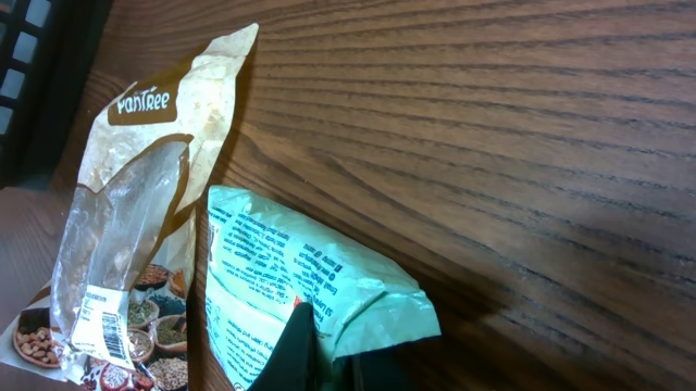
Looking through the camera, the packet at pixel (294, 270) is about 3.9in away.
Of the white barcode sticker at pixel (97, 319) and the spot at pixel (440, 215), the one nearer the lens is the spot at pixel (440, 215).
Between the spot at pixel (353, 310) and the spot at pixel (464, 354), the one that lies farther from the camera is the spot at pixel (464, 354).
